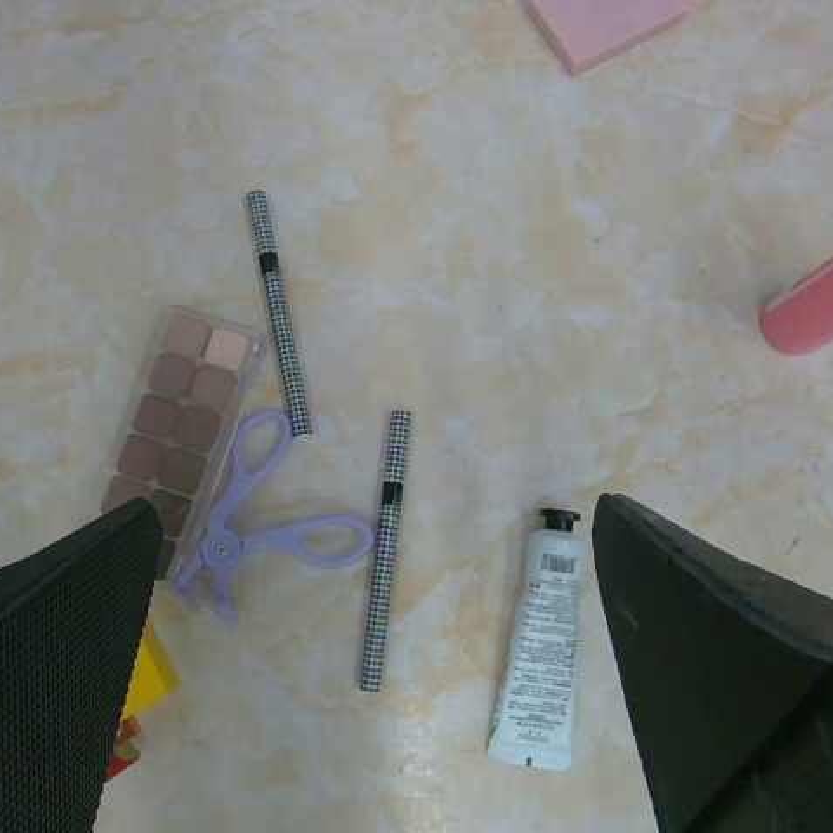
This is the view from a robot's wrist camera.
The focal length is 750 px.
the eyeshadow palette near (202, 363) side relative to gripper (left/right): left
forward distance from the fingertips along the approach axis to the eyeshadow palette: 17 centimeters
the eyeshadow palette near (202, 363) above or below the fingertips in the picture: above
